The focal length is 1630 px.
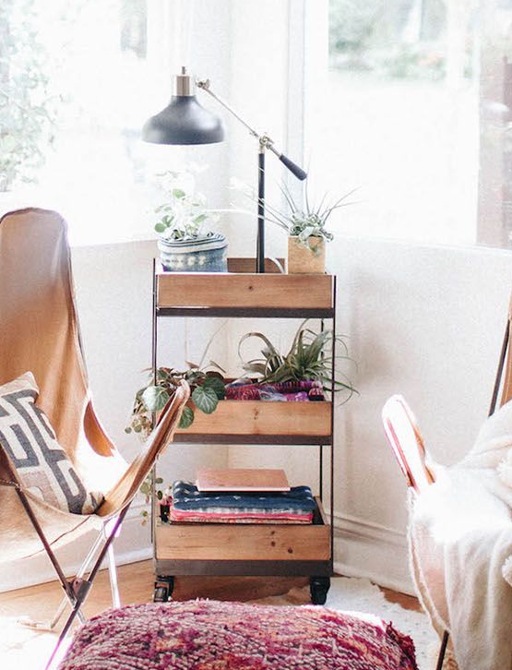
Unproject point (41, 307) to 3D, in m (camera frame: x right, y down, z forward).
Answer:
(-0.53, -0.07, 4.05)

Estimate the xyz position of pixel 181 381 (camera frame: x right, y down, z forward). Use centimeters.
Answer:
(-19, 12, 410)

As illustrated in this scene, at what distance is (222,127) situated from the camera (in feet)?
13.7

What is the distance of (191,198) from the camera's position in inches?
168

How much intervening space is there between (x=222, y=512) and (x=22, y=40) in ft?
4.55

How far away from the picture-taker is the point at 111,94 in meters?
4.57

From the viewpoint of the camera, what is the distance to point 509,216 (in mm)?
4199

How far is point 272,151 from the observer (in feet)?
13.9

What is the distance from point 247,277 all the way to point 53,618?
98cm

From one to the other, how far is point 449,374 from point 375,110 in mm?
765

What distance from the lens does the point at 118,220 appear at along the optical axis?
460 centimetres

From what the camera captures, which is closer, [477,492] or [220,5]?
[477,492]

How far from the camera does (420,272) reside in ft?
14.1

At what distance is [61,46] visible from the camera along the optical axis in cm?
448

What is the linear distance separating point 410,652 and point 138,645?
23.7 inches

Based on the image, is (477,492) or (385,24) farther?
(385,24)

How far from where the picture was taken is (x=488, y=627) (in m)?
3.13

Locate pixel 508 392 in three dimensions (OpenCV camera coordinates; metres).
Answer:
(0.60, 0.14, 3.84)

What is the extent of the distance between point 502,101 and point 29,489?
1.60 meters

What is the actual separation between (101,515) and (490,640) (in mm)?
953
